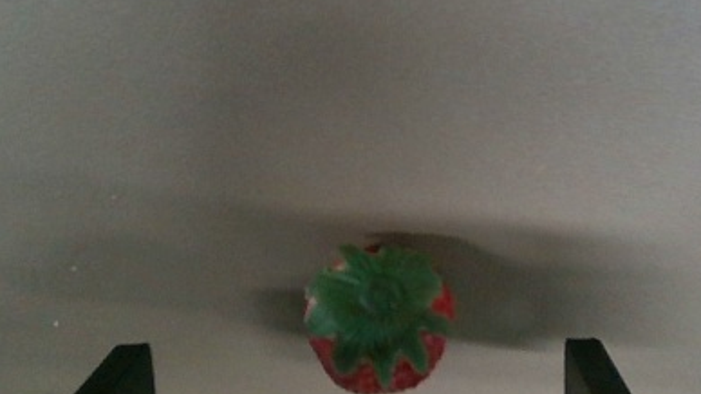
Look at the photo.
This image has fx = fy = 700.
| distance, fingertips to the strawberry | 3 cm |
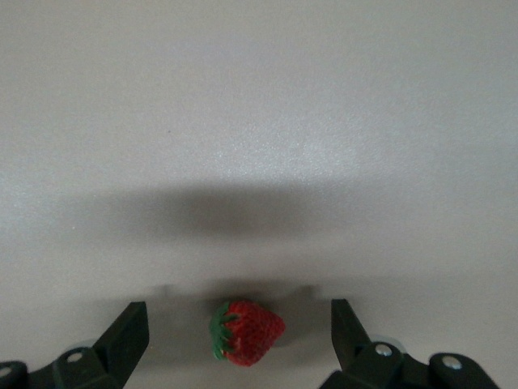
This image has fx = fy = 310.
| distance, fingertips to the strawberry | 1 cm |
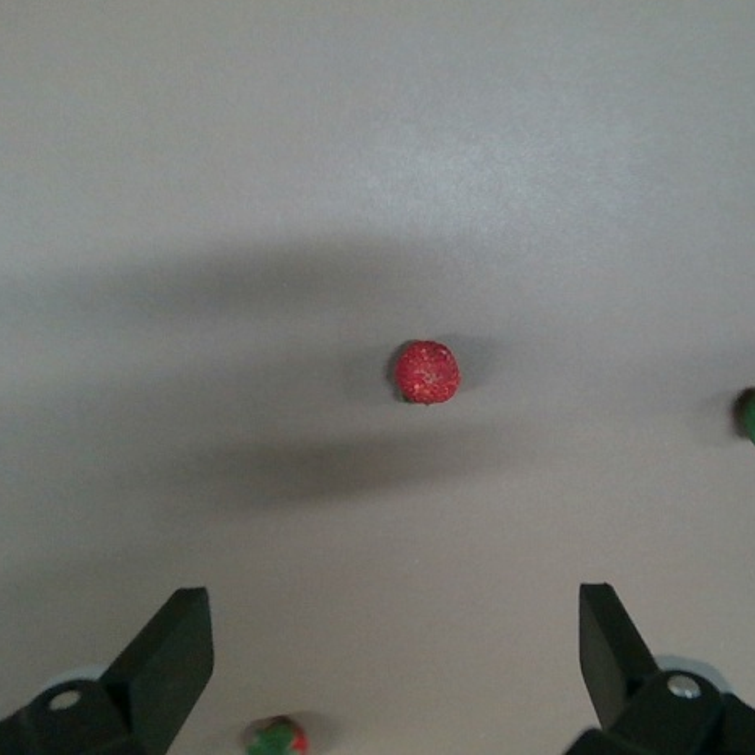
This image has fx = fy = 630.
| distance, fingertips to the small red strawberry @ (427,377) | 15 cm |
